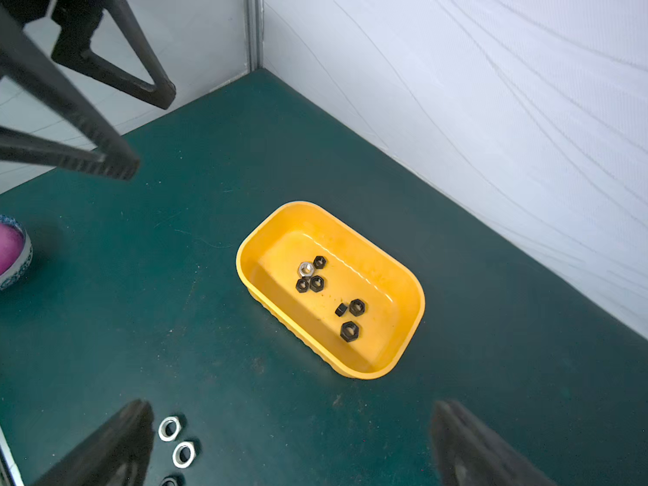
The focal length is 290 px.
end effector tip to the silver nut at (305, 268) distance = 38.4 cm
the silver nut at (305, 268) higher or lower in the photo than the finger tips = higher
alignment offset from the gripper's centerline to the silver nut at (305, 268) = 2.7 cm right, 14.6 cm down
